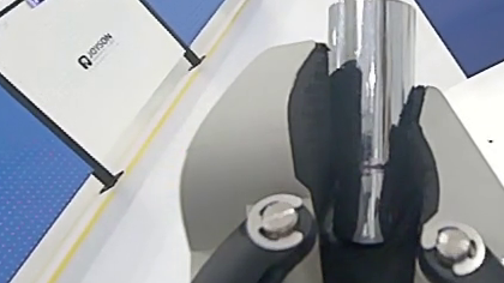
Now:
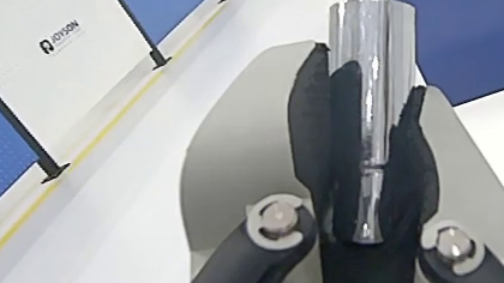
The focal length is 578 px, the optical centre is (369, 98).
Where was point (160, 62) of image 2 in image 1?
[195, 62]
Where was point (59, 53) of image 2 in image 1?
[97, 66]
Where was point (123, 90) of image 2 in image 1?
[163, 94]
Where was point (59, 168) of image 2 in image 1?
[114, 177]
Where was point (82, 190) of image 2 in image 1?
[137, 195]
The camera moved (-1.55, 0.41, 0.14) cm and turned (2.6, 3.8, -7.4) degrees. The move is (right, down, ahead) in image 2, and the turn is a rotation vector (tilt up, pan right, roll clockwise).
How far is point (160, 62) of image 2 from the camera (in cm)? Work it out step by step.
Same point in image 1: (195, 62)
Lens distortion: small
Corrected for the turn = (195, 62) rotated by (-2.6, -3.8, 7.4) degrees = (157, 63)
Shift in x = 157 - 160 = -3 px, too small to triangulate
Depth ~ 458.3 cm
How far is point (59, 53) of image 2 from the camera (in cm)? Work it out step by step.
Same point in image 1: (97, 66)
Lens distortion: too large to triangulate
Depth ~ 372.5 cm
